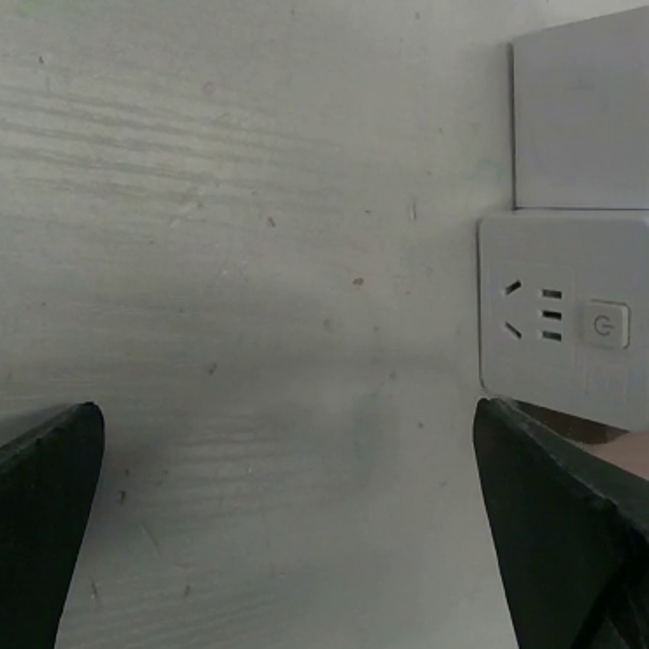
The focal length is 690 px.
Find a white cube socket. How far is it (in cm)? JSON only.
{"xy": [590, 293], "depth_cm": 18.7}
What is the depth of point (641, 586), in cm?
7.4
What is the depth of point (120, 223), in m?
0.152
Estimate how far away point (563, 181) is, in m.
0.209
